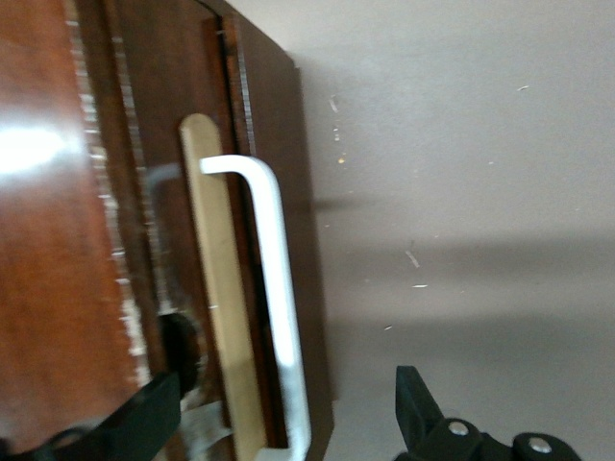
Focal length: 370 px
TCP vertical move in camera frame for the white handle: Up
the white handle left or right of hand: Left
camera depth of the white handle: 17 centimeters
